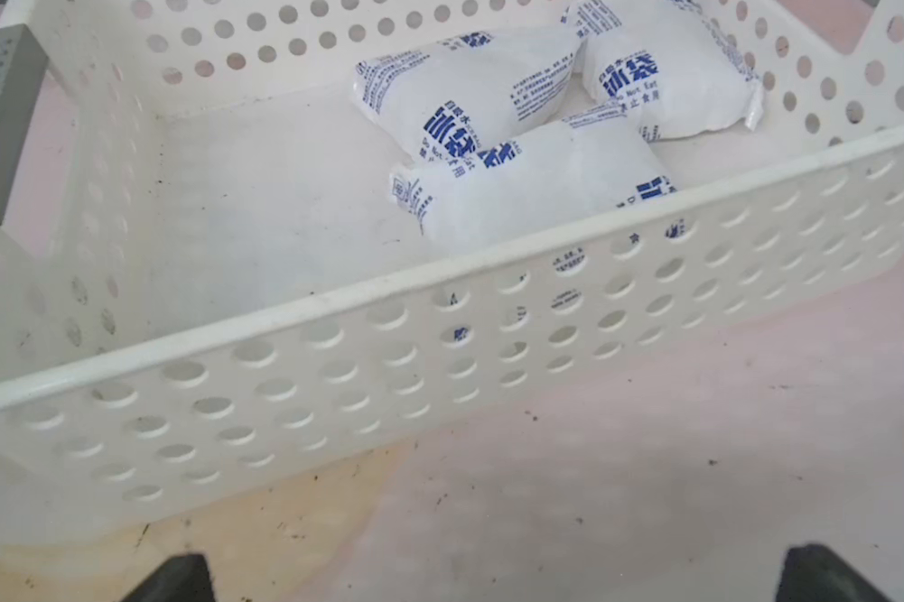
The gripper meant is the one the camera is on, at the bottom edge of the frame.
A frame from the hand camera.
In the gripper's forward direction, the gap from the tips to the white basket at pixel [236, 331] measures 4.1 cm.
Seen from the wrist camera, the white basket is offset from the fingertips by 5.3 cm to the left.
